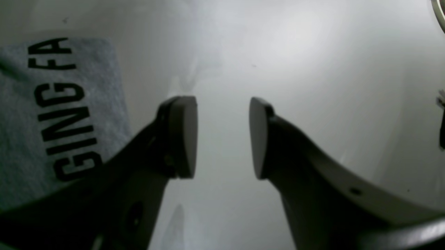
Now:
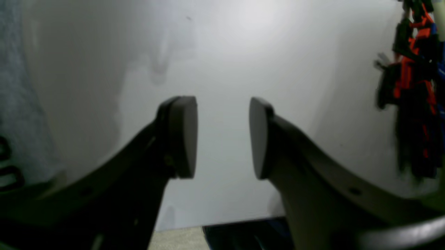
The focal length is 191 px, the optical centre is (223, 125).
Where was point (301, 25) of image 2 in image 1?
[359, 63]
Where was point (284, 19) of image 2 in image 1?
[341, 59]
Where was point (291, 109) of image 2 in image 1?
[349, 149]
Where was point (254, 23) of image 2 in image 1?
[312, 65]
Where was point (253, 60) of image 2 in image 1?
[311, 101]
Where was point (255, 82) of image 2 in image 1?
[312, 122]
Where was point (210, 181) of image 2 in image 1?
[266, 222]
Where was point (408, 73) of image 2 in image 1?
out of view
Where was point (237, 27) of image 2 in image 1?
[296, 69]
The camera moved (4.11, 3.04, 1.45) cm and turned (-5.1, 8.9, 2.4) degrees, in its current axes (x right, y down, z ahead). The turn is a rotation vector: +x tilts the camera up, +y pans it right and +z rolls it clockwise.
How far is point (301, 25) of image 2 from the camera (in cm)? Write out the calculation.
In image 1: (359, 63)
Lens distortion: small
With the camera's turn undone = (359, 63) rotated by (5.1, -8.9, -2.4) degrees = (319, 45)
Disparity in y = 45 - 25 = 20 px
Pixels from centre = 45 - 125 = -80 px
Depth = (focal length × move down - pixels from centre × move ahead) / disparity = (191 × 3.04 - (-80) × 1.45) / 20 = (580.64 - (-116)) / 20 = 696.64 / 20 = 34.8 cm
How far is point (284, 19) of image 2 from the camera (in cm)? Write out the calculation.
In image 1: (341, 59)
Lens distortion: small
With the camera's turn undone = (341, 59) rotated by (5.1, -8.9, -2.4) degrees = (304, 41)
Disparity in y = 41 - 19 = 22 px
Pixels from centre = 41 - 125 = -84 px
Depth = (focal length × move down - pixels from centre × move ahead) / disparity = (191 × 3.04 - (-84) × 1.45) / 22 = (580.64 - (-121.8)) / 22 = 702.44 / 22 = 31.9 cm
